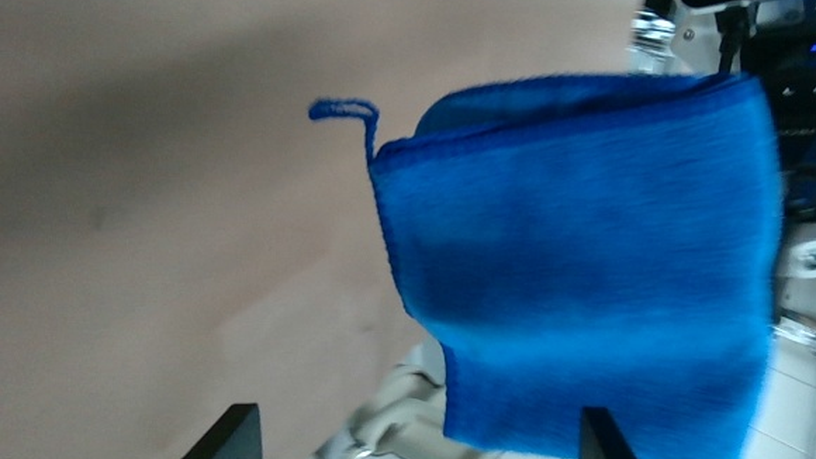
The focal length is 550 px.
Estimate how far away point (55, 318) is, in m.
0.429
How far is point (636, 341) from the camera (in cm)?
17.1
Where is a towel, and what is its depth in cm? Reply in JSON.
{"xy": [590, 271], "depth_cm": 16.5}
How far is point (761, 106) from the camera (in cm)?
14.1
